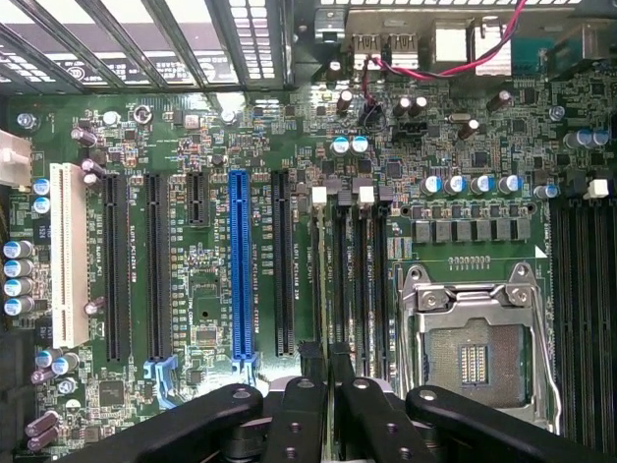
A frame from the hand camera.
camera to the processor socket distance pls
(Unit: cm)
Its depth is about 19.4 cm.
